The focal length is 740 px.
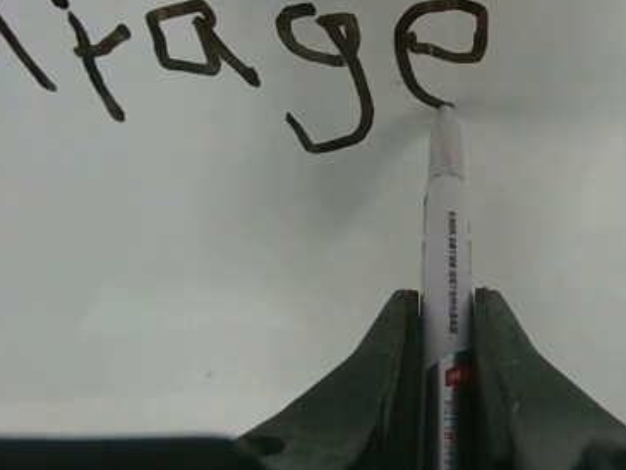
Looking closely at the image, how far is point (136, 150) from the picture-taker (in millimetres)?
204

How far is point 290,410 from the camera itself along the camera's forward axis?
89 mm

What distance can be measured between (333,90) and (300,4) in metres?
0.02

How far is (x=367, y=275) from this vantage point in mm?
233

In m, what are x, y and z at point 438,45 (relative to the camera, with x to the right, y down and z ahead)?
(0.029, -0.044, 0.169)

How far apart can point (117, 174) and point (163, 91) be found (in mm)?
33

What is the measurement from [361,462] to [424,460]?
5.0 centimetres

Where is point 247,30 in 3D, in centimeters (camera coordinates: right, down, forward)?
(-1.4, -4.7, 17.2)

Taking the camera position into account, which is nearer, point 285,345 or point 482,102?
point 482,102

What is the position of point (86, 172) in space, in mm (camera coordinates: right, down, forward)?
(-59, -17, 212)

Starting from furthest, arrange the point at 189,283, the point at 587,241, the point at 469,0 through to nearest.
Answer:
the point at 189,283, the point at 587,241, the point at 469,0

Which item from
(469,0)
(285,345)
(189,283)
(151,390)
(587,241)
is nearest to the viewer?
(469,0)

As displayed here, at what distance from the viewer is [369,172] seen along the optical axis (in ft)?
0.66

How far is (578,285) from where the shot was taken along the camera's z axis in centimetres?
22.8

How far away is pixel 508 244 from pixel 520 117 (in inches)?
1.92

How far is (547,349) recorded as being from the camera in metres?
0.26

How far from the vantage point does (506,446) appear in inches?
2.87

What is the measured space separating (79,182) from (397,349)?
134 millimetres

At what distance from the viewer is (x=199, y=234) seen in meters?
0.23

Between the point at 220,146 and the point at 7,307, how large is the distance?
0.11m

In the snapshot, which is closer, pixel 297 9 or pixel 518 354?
pixel 518 354

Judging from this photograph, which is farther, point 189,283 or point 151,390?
point 151,390

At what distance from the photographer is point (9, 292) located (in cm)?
25.7
